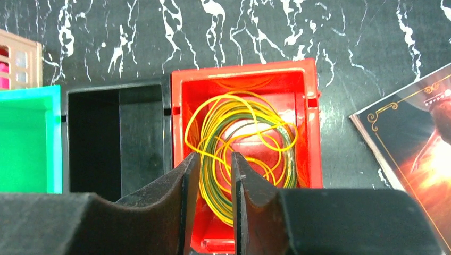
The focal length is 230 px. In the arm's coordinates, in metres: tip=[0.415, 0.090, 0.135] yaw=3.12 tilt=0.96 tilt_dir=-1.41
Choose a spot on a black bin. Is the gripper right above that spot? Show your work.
Black bin: at (118, 127)
Spot straight below the gripper: (243, 151)
Error right in the image ≈ -0.162 m
Error up in the image ≈ 0.032 m
Image right, in the arm's axes = (cos(yaw), sin(yaw)) = (cos(3.12), sin(3.12)) = (-1.000, 0.022)
Image up, in the arm's axes = (-sin(yaw), cos(yaw)) = (-0.022, -1.000)
Move = error right × image right + error up × image up = -0.162 × (-1.000, 0.022) + 0.032 × (-0.022, -1.000) = (0.161, -0.036) m
Target = tip + move = (0.415, 0.090) + (0.161, -0.036) = (0.576, 0.054) m
Length of the move = √(0.161² + (-0.036)²) = 0.165 m
Lined up (within 0.02 m)? 0.165 ≥ 0.02, so no
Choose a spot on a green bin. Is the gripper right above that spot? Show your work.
Green bin: at (19, 159)
Spot straight below the gripper: (243, 151)
Error right in the image ≈ -0.280 m
Error up in the image ≈ -0.008 m
Image right, in the arm's axes = (cos(yaw), sin(yaw)) = (cos(3.12), sin(3.12)) = (-1.000, 0.022)
Image up, in the arm's axes = (-sin(yaw), cos(yaw)) = (-0.022, -1.000)
Move = error right × image right + error up × image up = -0.280 × (-1.000, 0.022) + (-0.008) × (-0.022, -1.000) = (0.280, 0.002) m
Target = tip + move = (0.415, 0.090) + (0.280, 0.002) = (0.695, 0.092) m
Length of the move = √(0.280² + 0.002²) = 0.280 m
Lined up (within 0.02 m)? 0.280 ≥ 0.02, so no
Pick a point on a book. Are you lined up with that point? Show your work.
Book: at (403, 124)
Spot straight below the gripper: (243, 151)
Error right in the image ≈ 0.156 m
Error up in the image ≈ 0.025 m
Image right, in the arm's axes = (cos(yaw), sin(yaw)) = (cos(3.12), sin(3.12)) = (-1.000, 0.022)
Image up, in the arm's axes = (-sin(yaw), cos(yaw)) = (-0.022, -1.000)
Move = error right × image right + error up × image up = 0.156 × (-1.000, 0.022) + 0.025 × (-0.022, -1.000) = (-0.157, -0.022) m
Target = tip + move = (0.415, 0.090) + (-0.157, -0.022) = (0.258, 0.068) m
Length of the move = √((-0.157)² + (-0.022)²) = 0.159 m
Lined up (within 0.02 m)? 0.159 ≥ 0.02, so no
